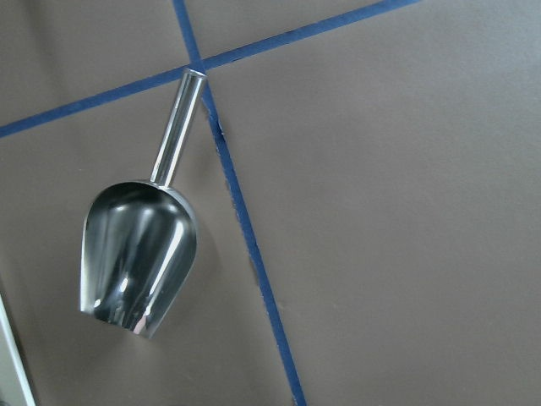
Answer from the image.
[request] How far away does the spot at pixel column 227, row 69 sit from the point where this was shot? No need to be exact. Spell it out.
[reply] Thirty-five centimetres.
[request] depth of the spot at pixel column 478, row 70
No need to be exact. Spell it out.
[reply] Thirty-four centimetres.
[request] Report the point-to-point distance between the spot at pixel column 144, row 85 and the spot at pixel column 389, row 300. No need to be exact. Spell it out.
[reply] Thirty centimetres.
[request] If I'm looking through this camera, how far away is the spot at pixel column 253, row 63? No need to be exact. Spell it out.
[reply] Thirty-five centimetres.
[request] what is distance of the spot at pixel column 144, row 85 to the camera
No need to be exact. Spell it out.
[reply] Thirty-six centimetres.
